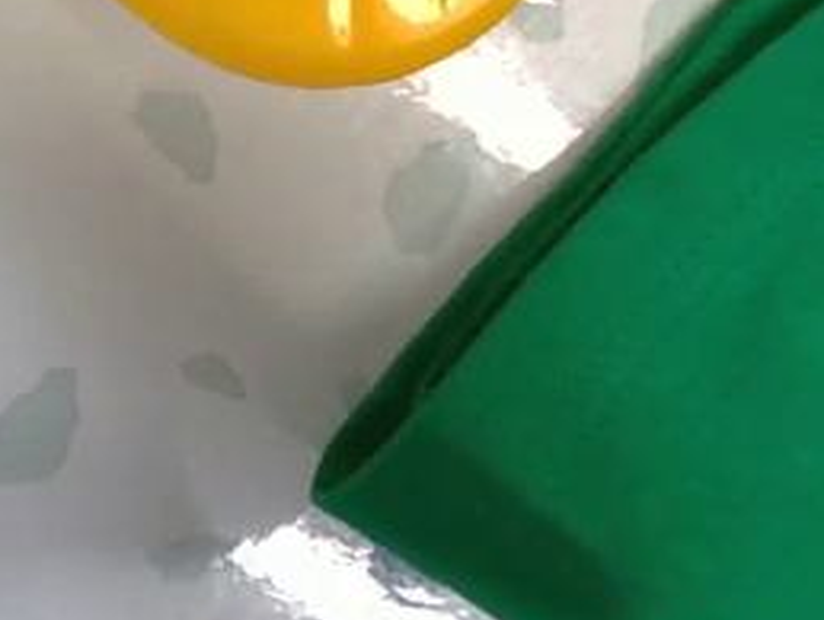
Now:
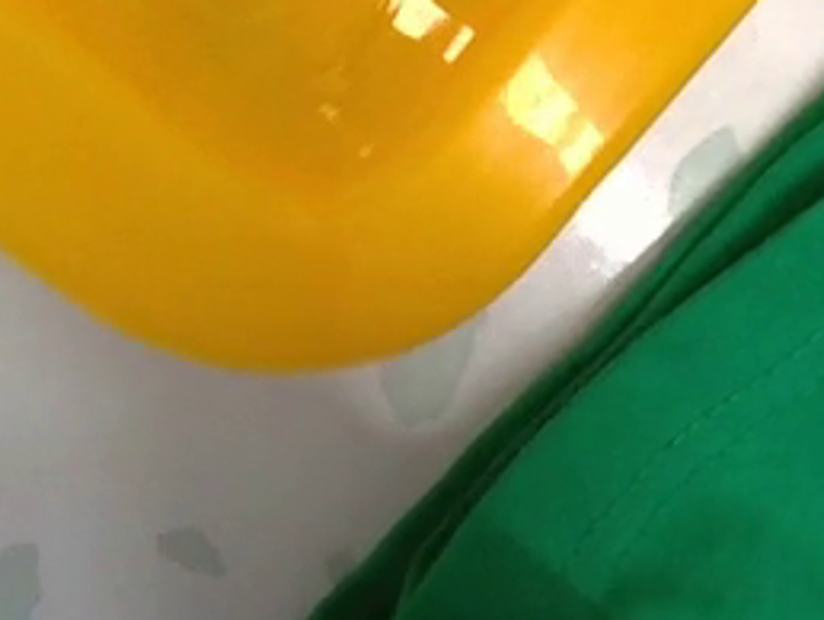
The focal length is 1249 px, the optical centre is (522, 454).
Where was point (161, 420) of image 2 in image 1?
[186, 248]
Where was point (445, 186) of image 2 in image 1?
out of view
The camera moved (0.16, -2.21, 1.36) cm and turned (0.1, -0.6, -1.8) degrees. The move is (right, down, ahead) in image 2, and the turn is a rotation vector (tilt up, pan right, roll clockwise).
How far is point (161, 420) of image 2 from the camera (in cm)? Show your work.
Match in image 1: (186, 248)
Lens distortion: small
Without the rotation = (186, 248) rotated by (-0.1, 0.6, 1.8) degrees = (207, 241)
Disparity in y = 241 - 420 = -179 px
Pixels from centre = 241 - 454 = -213 px
Depth = (focal length * move down - pixels from centre * move ahead) / disparity = (1249 * (-2.21) - (-213) * 1.36) / (-179) = (-2760.29 - (-289.68)) / (-179) = -2470.61 / (-179) = 13.8 cm
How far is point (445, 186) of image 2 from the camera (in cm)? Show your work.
Match in image 1: out of view, so can't triangulate
Depth by eye: about 7.2 cm
